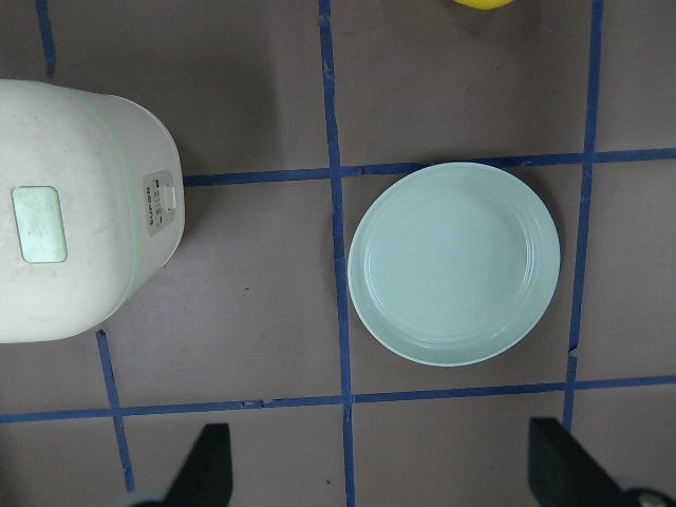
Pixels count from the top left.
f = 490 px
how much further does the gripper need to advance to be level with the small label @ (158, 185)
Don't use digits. twenty-one centimetres
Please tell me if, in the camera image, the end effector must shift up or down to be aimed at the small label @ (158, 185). up
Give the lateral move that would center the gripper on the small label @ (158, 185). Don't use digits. fifteen centimetres left
